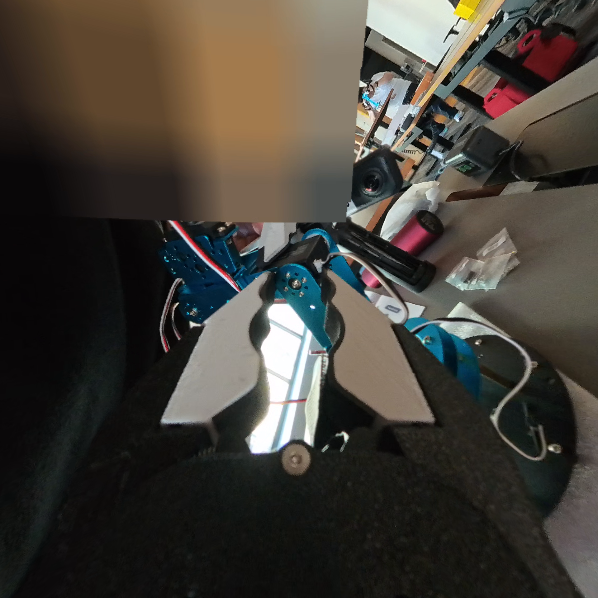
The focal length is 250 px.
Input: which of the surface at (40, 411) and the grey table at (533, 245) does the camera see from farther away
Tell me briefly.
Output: Probably the grey table at (533, 245).
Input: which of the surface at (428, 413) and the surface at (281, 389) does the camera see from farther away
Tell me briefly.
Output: Probably the surface at (281, 389).
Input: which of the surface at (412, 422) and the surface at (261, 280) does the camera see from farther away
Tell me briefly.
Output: Probably the surface at (261, 280).
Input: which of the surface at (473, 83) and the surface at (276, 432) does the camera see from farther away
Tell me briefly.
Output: Probably the surface at (473, 83).
